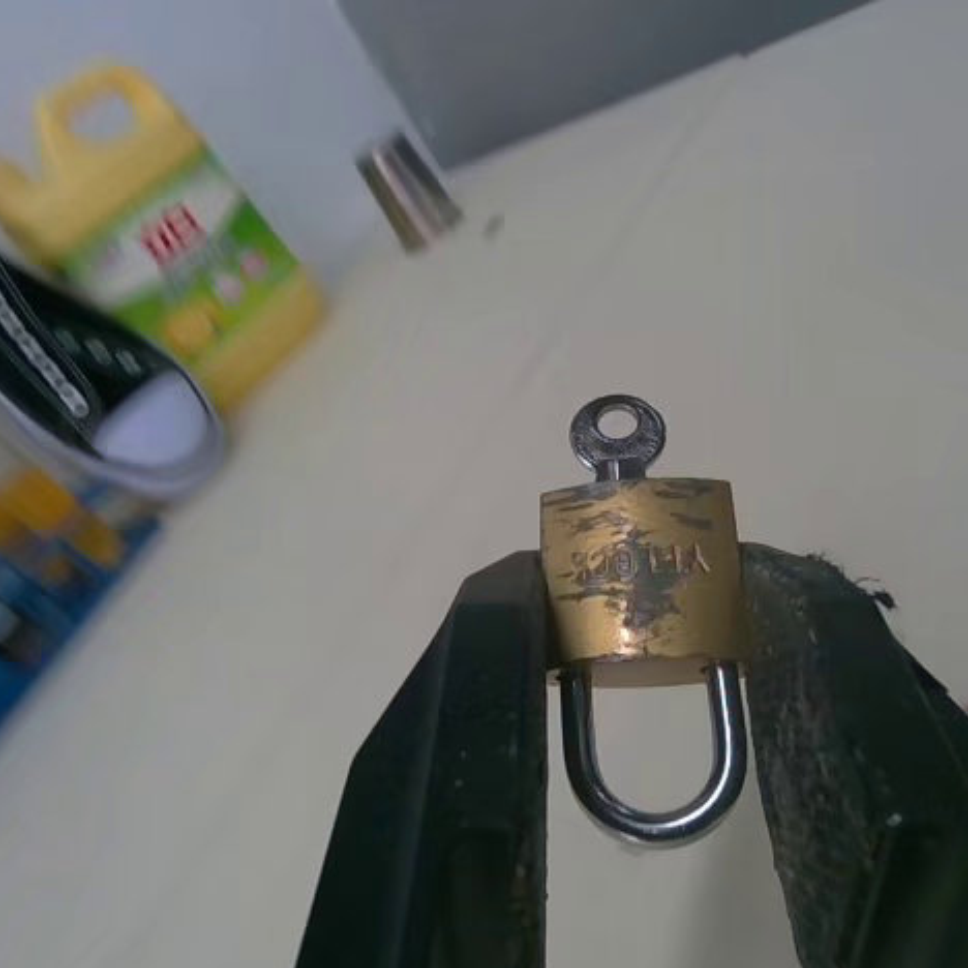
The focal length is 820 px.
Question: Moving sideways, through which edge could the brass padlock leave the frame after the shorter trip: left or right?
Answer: right

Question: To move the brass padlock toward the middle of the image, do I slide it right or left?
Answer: left

